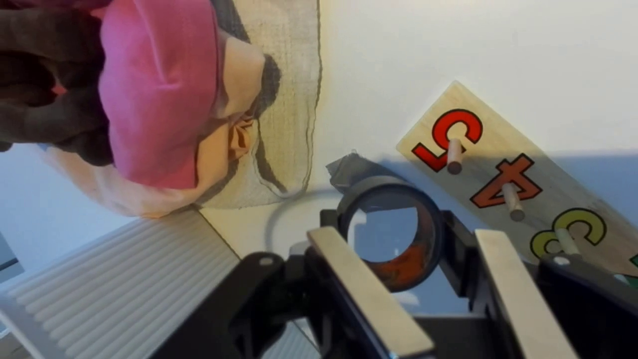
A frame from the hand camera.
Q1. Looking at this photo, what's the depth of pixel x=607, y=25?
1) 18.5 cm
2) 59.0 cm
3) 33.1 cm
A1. 1

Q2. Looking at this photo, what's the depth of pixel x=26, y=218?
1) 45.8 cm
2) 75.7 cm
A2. 1

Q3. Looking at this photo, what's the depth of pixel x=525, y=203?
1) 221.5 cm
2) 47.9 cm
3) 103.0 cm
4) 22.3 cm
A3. 4

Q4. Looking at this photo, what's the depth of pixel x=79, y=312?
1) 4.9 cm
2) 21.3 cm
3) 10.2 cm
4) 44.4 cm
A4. 2

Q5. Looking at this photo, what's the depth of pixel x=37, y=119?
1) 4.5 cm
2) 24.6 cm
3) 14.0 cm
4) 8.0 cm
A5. 2

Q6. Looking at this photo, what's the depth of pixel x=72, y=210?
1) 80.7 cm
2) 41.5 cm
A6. 2

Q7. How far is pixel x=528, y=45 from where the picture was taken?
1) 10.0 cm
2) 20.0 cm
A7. 2

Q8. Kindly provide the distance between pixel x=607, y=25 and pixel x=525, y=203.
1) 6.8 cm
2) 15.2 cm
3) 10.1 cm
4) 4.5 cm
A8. 3

